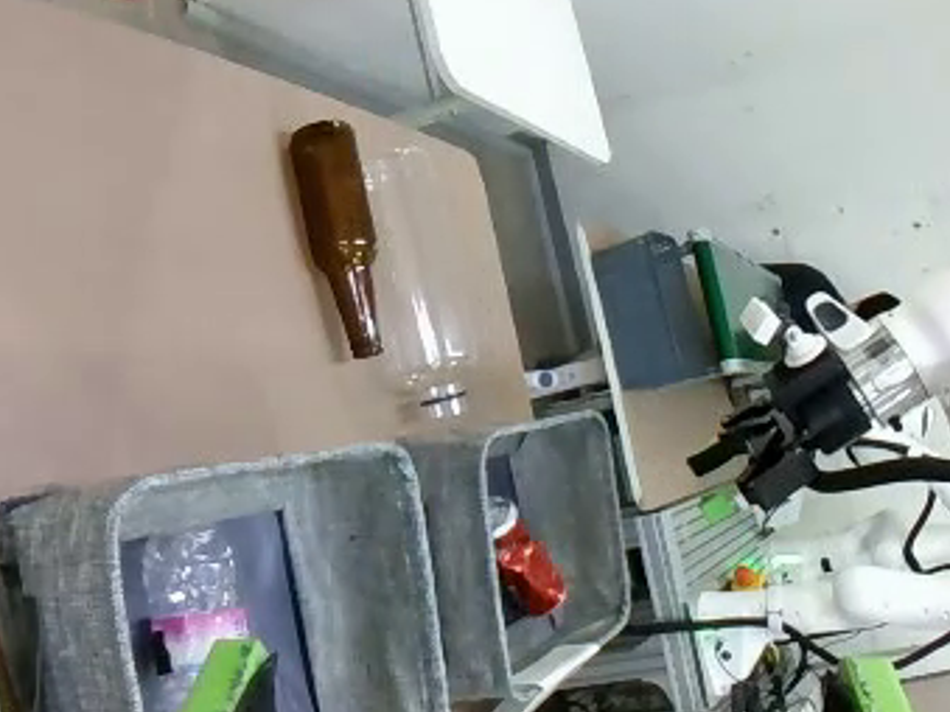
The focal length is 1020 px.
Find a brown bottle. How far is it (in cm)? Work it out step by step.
Location: (326, 155)
Endpoints: (318, 125), (367, 358)
Size in the image = √((367 − 318)² + (358 − 125)²) = 238 px
Physical size ≈ 19.6 cm
Depth = focal length × physical size ÷ size in the image = 1020 × 19.6 ÷ 238 = 84.0 cm
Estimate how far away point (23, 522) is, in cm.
47.3
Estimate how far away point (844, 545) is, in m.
2.494
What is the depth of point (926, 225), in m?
3.359
